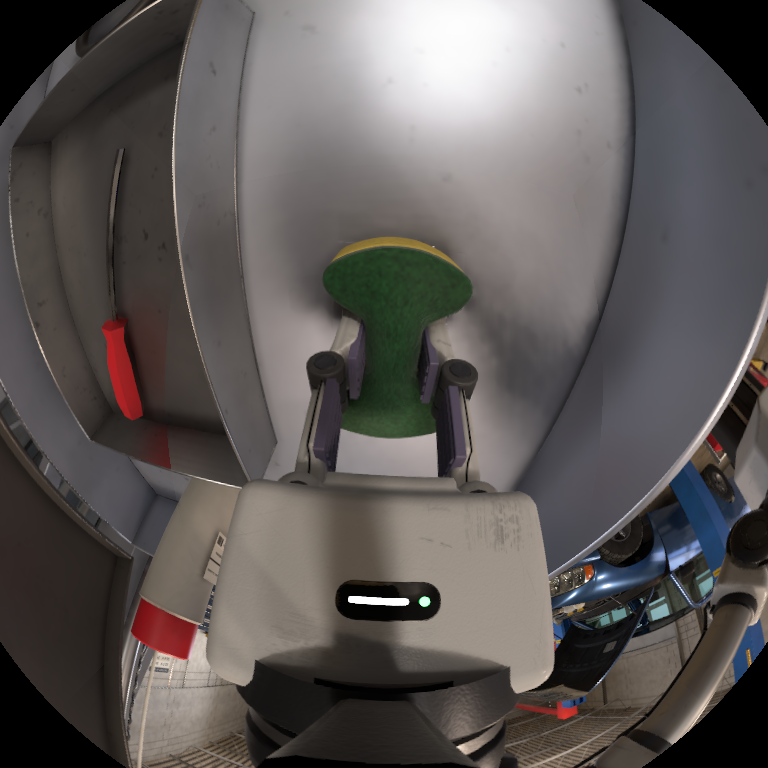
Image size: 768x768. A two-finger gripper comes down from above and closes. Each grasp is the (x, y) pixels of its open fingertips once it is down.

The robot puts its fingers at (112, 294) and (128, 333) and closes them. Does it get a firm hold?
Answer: No

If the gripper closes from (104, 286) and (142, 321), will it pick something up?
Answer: Yes

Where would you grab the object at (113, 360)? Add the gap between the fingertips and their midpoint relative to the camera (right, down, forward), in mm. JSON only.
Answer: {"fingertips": [[108, 312], [133, 316]], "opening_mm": 34, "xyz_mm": [-194, -51, 135]}

